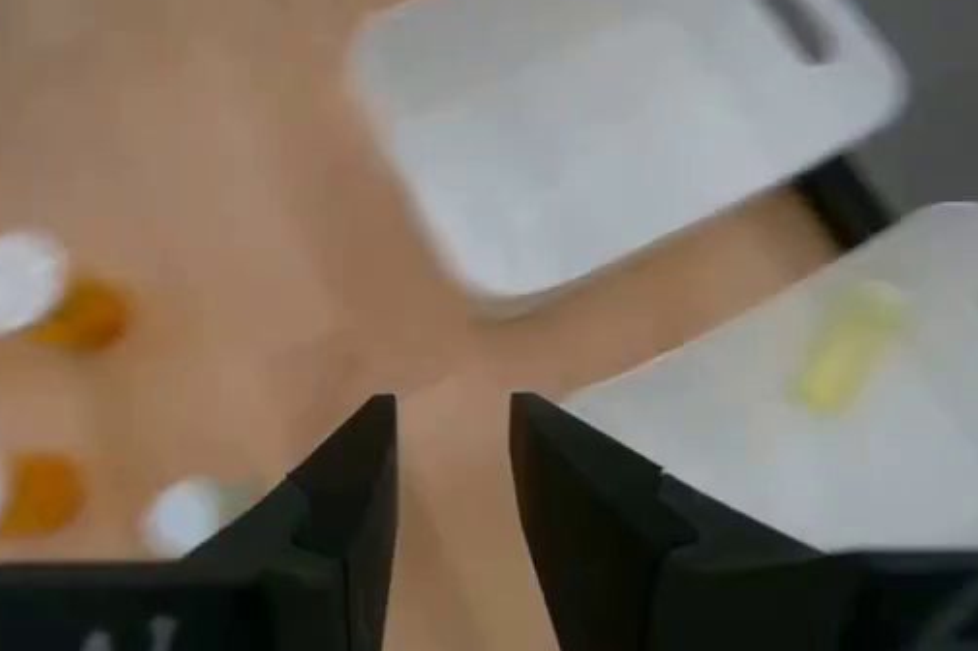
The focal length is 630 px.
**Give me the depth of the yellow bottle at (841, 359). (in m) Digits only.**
0.291

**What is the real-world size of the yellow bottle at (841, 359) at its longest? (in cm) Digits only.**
6.5

